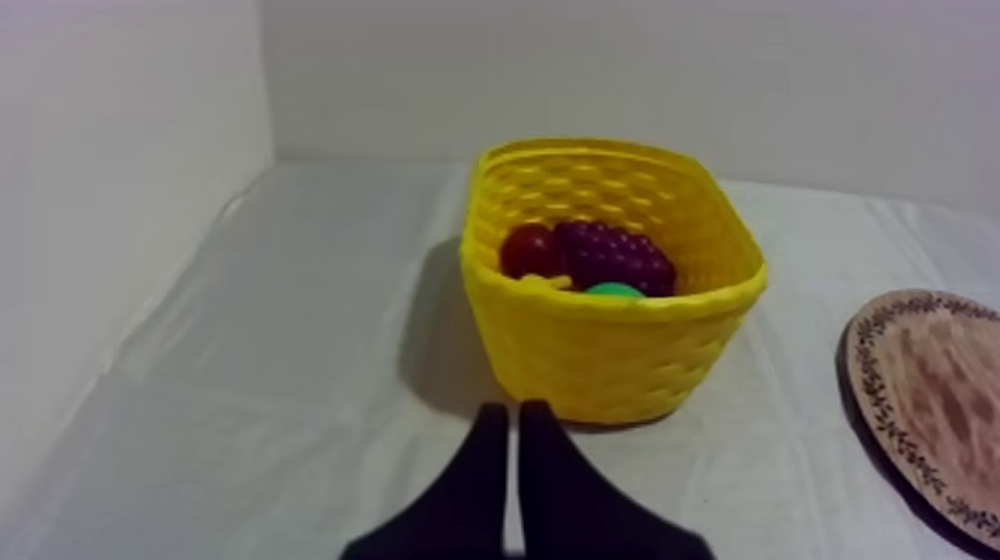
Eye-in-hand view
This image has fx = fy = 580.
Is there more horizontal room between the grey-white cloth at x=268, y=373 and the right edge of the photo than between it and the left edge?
yes

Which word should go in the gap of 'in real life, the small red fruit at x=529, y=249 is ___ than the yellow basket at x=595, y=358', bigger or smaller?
smaller

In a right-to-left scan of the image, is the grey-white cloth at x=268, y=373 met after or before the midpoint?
after

